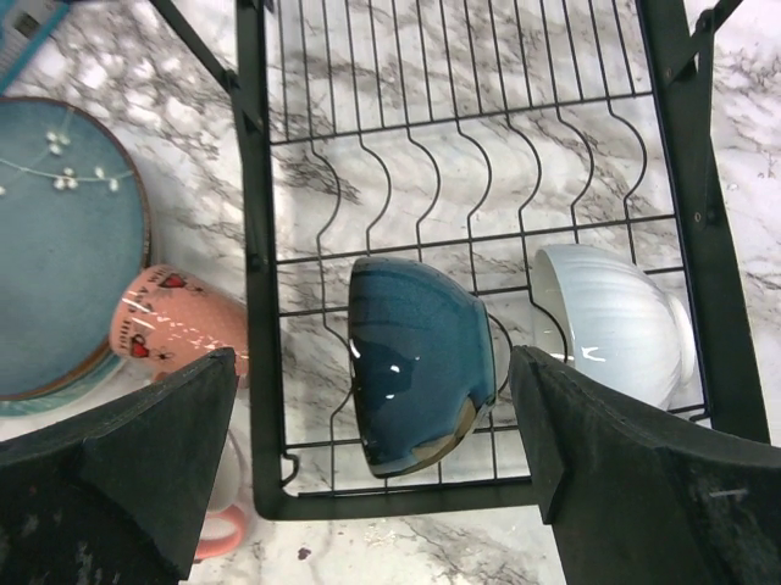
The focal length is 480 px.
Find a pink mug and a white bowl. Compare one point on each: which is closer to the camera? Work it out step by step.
Pink mug: at (172, 317), depth ≈ 30.0 cm
White bowl: at (627, 332), depth ≈ 21.6 cm
Comparison: 21.6 < 30.0
Closer to the camera: white bowl
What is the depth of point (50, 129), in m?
0.34
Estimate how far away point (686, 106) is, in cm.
30.1
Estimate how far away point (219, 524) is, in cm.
34.2
